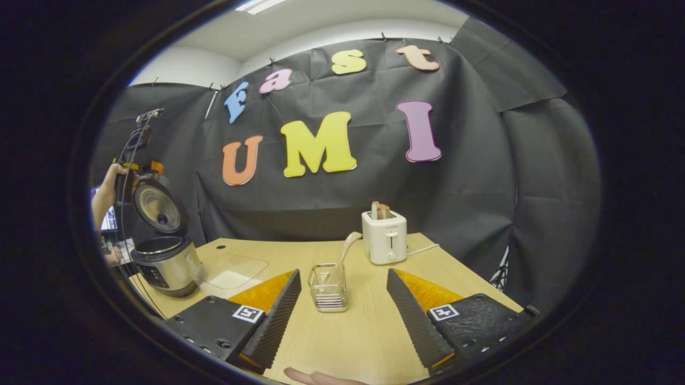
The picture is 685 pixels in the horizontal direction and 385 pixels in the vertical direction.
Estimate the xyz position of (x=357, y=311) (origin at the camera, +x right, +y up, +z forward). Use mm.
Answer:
(38, -251, 316)

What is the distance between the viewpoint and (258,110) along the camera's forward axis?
2.698 feet

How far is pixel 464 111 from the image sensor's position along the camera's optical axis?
1.732 feet

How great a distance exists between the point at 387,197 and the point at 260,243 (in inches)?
26.79

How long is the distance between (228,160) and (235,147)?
0.106 m

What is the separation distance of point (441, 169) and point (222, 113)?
4.691 feet

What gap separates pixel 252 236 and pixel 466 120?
1.289 m

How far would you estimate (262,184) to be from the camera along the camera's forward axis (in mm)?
851

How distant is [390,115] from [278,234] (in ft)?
2.780

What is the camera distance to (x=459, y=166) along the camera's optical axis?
0.608 m

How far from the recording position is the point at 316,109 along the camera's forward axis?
2.428ft

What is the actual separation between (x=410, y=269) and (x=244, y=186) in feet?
3.016

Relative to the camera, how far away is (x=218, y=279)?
444mm

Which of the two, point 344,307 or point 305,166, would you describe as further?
point 305,166

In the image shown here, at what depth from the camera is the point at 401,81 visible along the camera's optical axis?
0.595 m

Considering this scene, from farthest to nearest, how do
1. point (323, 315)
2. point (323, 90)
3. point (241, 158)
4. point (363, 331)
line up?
point (241, 158) → point (323, 90) → point (323, 315) → point (363, 331)

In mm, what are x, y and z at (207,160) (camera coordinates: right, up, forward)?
(-924, 383, 929)

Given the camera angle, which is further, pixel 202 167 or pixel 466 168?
pixel 202 167

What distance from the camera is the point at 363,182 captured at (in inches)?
28.74

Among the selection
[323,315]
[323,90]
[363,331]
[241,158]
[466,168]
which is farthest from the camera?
[241,158]

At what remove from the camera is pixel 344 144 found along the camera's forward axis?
2.391 feet

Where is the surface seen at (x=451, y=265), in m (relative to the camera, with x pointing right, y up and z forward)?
(0.348, -0.203, 0.445)

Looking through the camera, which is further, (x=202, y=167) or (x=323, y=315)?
(x=202, y=167)
